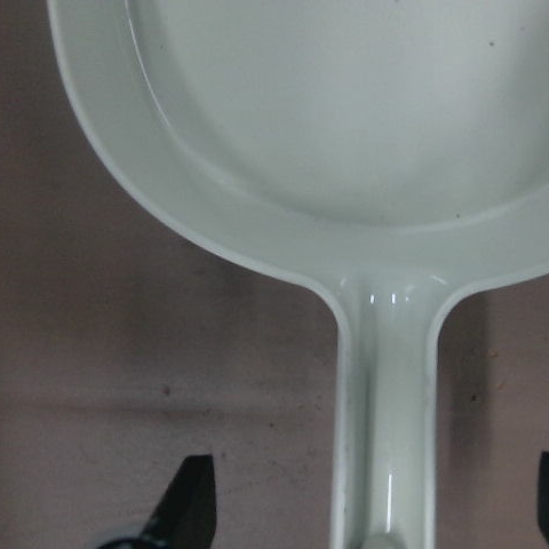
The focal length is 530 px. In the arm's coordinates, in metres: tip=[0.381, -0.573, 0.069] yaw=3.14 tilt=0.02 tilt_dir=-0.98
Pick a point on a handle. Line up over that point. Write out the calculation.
Handle: pixel (383, 423)
Going straight down, the gripper lands at: (374, 464)
Offset right in the picture ≈ 0.003 m
Offset up in the picture ≈ 0.011 m
Picture right, in the arm's axes = (cos(yaw), sin(yaw)) = (cos(3.14), sin(3.14)) = (-1.000, 0.002)
Picture up, in the arm's axes = (-sin(yaw), cos(yaw)) = (-0.002, -1.000)
Move = offset right × picture right + offset up × picture up = 0.003 × (-1.000, 0.002) + 0.011 × (-0.002, -1.000) = (-0.003, -0.011) m
New position = tip + move = (0.381, -0.573) + (-0.003, -0.011) = (0.378, -0.584) m
Distance to move = √((-0.003)² + (-0.011)²) = 0.011 m
Lined up before the move (within 0.02 m)? 0.011 < 0.02, so yes
